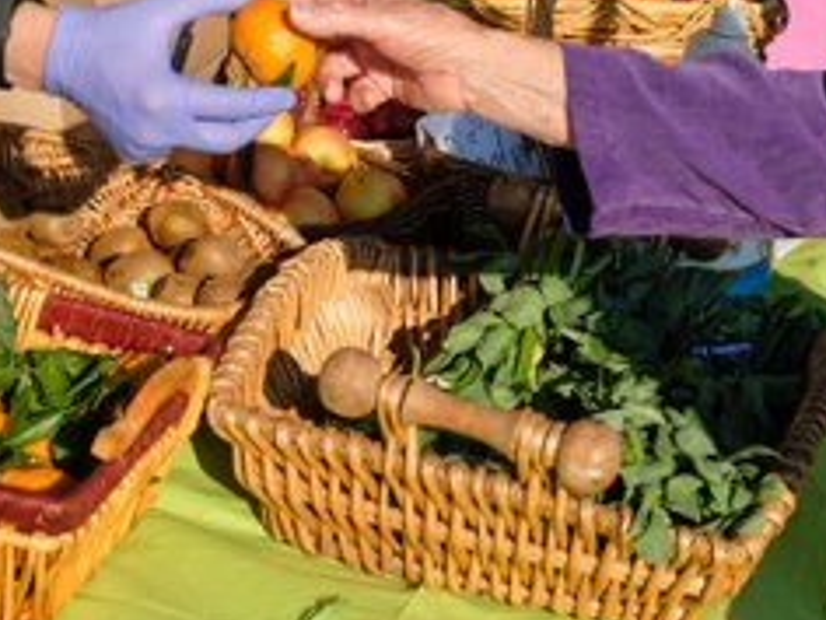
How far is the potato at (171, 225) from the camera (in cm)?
234.6
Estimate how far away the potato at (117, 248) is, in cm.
233.8
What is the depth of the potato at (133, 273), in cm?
224.0
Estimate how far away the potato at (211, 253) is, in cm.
224.8
